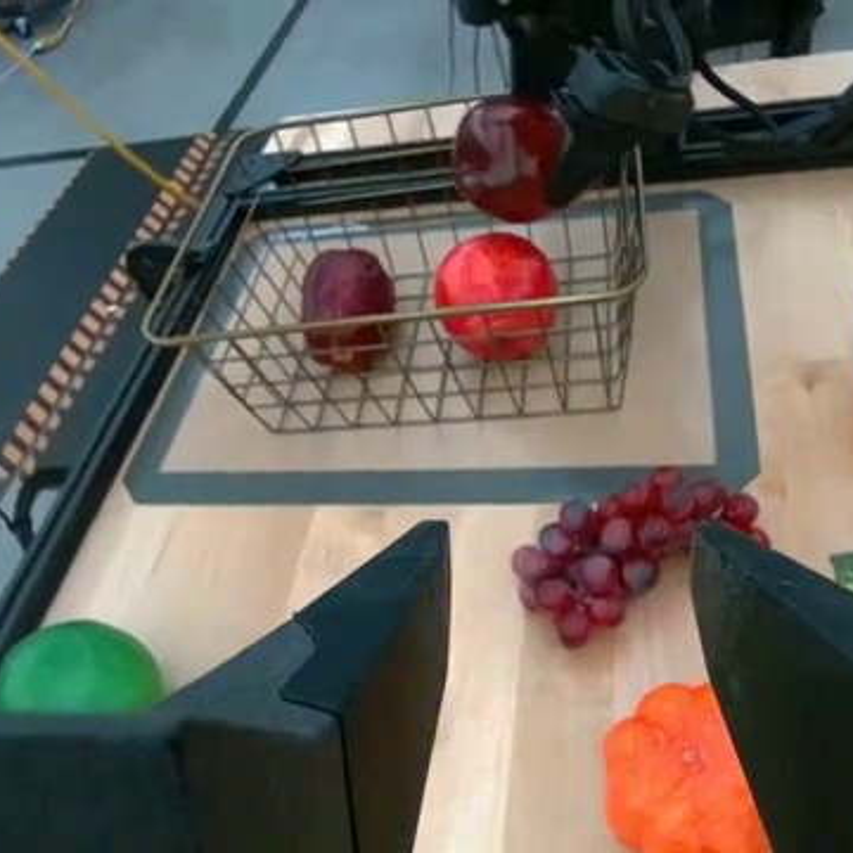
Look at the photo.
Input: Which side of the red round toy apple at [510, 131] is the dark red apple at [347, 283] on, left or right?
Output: left
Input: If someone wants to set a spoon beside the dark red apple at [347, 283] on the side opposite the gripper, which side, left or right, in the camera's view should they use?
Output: left
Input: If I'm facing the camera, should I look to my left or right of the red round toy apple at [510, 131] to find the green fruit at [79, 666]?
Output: right
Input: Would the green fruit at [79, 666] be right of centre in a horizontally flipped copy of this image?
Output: yes
